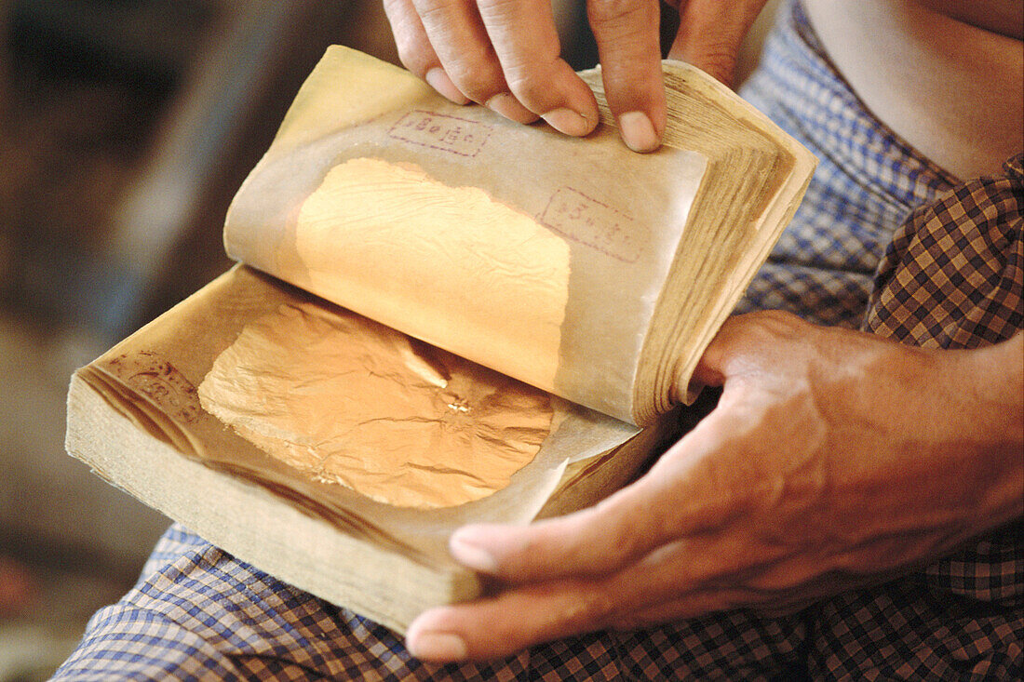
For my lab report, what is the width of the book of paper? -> About 14.7 cm.
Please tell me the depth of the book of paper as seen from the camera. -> About 32.9 cm.
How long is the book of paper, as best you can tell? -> About 22.8 cm.
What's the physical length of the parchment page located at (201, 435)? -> About 13.6 cm.
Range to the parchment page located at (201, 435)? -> About 30.2 cm.
